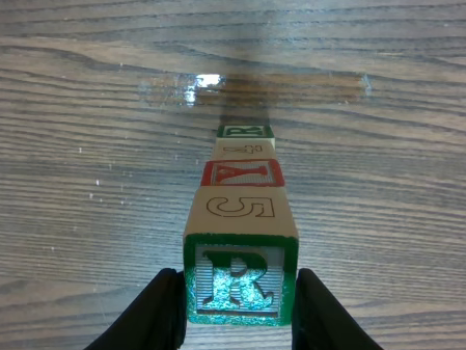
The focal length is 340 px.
The left-right offset of the green-bordered cube near (241, 232) with respect to the end effector is 4 millimetres to the right.
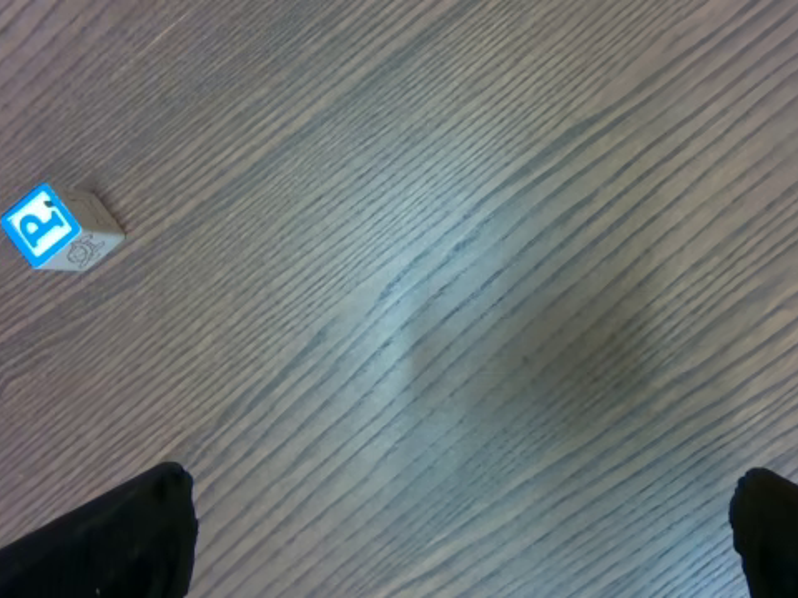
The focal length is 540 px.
The left-right offset of the blue-lettered cube with respect to the end effector is 194 millimetres to the left.
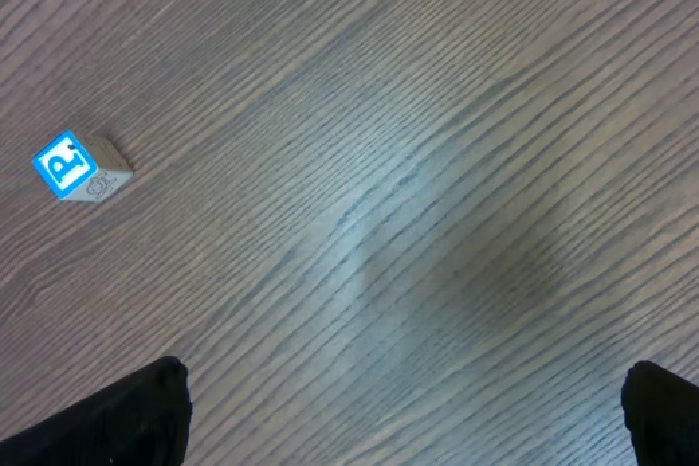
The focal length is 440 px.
The left-right offset of the cube near (81, 165) with respect to the end effector is 194 millimetres to the left.
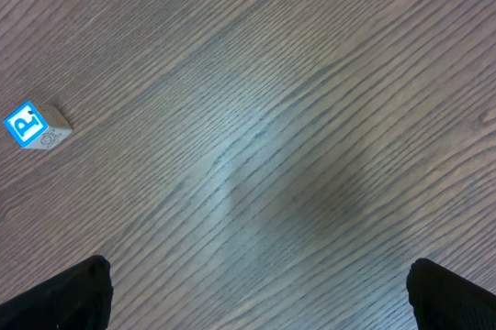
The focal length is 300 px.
The left-right offset of the blue-lettered cube with respect to the end effector is 192 millimetres to the left.
